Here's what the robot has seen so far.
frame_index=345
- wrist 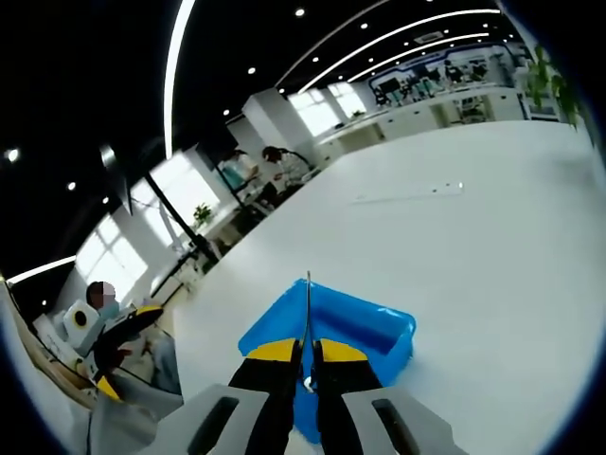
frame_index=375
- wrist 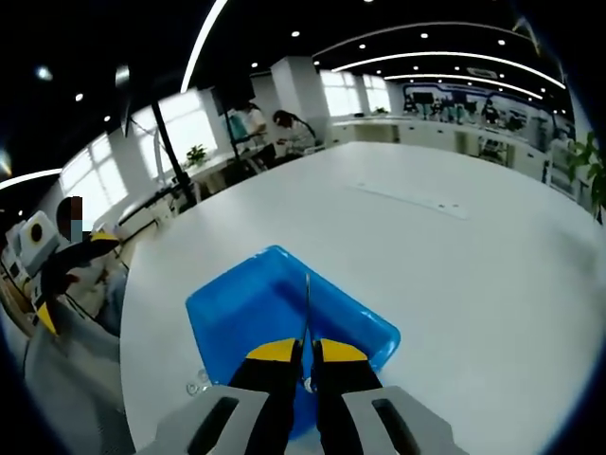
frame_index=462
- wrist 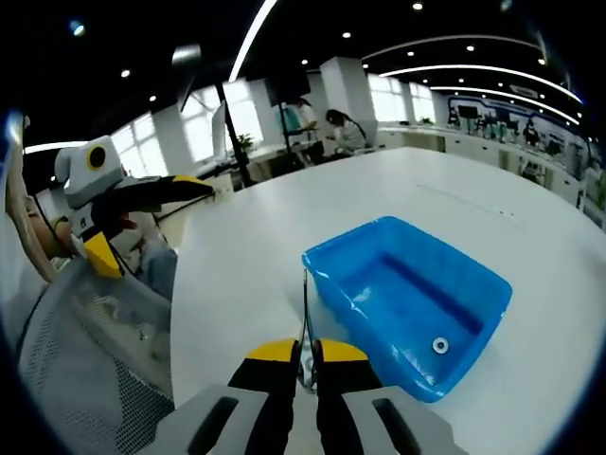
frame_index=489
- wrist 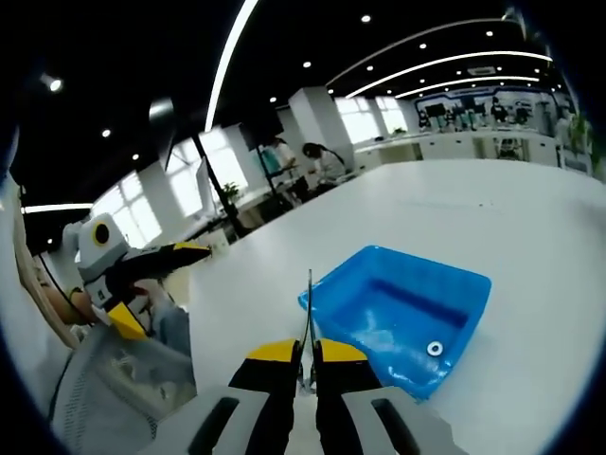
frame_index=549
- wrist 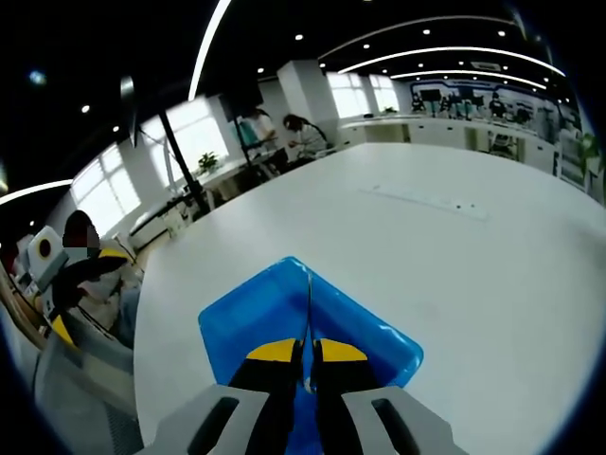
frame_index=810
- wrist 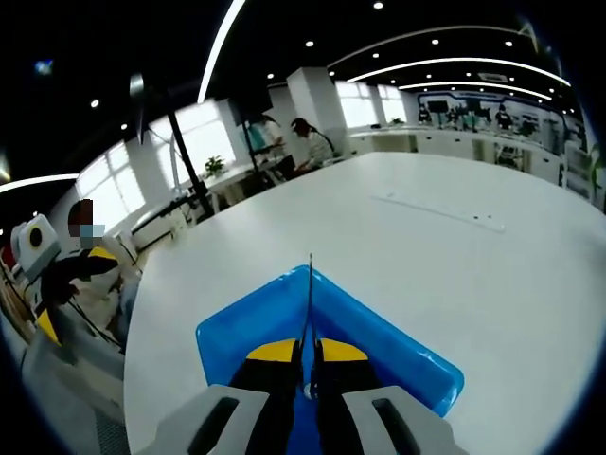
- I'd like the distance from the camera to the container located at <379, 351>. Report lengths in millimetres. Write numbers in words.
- one hundred twenty-one millimetres
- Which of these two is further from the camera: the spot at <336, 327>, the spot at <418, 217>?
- the spot at <418, 217>
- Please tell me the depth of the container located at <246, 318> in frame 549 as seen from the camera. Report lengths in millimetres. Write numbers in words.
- two hundred three millimetres
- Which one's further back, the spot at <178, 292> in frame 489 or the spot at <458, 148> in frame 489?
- the spot at <178, 292> in frame 489
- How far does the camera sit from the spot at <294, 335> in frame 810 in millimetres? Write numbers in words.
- one hundred seventy-seven millimetres
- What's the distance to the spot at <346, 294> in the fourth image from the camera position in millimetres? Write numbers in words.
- two hundred forty-two millimetres
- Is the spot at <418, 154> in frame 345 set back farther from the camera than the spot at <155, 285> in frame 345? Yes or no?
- no
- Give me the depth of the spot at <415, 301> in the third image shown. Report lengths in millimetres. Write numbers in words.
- one hundred seventy-two millimetres
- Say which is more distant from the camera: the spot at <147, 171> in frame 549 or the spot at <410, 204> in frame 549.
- the spot at <147, 171> in frame 549
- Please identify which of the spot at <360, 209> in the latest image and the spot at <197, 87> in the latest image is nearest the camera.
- the spot at <360, 209> in the latest image
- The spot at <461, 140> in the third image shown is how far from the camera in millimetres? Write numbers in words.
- one thousand six hundred thirty millimetres
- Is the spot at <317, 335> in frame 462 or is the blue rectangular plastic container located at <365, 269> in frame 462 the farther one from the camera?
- the blue rectangular plastic container located at <365, 269> in frame 462
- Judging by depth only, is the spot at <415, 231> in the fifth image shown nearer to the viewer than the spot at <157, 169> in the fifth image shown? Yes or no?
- yes
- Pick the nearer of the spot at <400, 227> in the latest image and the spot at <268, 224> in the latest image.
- the spot at <400, 227> in the latest image
